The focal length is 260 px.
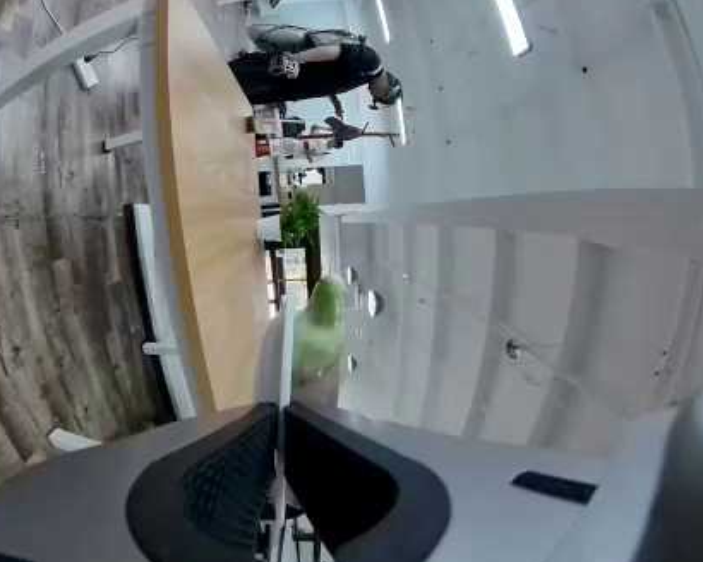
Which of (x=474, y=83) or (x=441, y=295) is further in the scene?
(x=441, y=295)

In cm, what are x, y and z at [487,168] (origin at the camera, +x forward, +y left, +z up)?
(363.2, -205.8, 160.3)

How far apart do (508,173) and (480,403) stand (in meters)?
3.417

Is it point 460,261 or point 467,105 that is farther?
point 460,261

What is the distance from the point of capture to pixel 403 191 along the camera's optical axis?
6190 mm

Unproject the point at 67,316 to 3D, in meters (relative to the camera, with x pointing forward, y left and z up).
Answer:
(0.558, 0.974, -0.132)

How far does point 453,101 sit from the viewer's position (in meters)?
3.996

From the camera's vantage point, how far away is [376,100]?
173.4 cm

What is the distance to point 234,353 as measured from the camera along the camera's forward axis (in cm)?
53.4

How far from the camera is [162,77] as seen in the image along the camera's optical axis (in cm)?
24.3

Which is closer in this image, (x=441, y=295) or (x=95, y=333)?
(x=95, y=333)

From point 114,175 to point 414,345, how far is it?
6.572 metres

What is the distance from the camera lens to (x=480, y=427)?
3926 millimetres

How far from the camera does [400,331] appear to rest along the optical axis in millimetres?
7111

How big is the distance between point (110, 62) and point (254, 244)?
1197 millimetres

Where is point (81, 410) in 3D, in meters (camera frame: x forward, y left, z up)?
(0.562, 0.959, -0.507)

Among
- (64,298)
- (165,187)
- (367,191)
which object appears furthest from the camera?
(367,191)

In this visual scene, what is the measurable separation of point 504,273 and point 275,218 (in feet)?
11.887

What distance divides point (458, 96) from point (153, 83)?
4.990 metres

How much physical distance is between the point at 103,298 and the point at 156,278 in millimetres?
340

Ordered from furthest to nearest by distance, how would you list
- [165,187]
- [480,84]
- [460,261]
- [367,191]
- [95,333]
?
[367,191], [460,261], [480,84], [95,333], [165,187]

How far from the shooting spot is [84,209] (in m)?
0.645

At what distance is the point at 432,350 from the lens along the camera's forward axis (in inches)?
222.14
